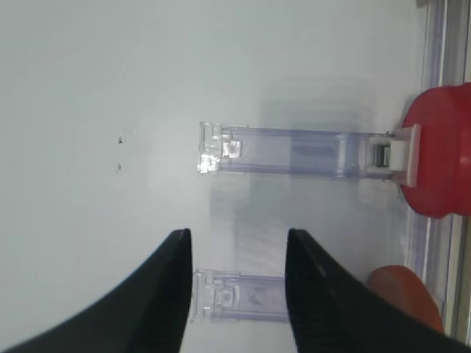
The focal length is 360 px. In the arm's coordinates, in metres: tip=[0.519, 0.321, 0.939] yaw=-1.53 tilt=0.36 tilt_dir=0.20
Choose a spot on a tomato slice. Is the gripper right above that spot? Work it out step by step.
Tomato slice: at (441, 157)
Going straight down, the gripper lands at: (247, 193)
Error right in the picture: about 0.111 m
Error up in the picture: about 0.027 m
Picture right, in the arm's axes = (cos(yaw), sin(yaw)) = (cos(-1.53), sin(-1.53)) = (0.041, -0.999)
Picture up, in the arm's axes = (-sin(yaw), cos(yaw)) = (0.999, 0.041)
Move = error right * picture right + error up * picture up = 0.111 * (0.041, -0.999) + 0.027 * (0.999, 0.041) = (0.032, -0.110) m
Target = tip + move = (0.519, 0.321) + (0.032, -0.110) = (0.551, 0.211) m
Length of the move = sqrt(0.032^2 + (-0.110)^2) = 0.115 m
Lined up (within 0.02 m)? 0.115 >= 0.02, so no
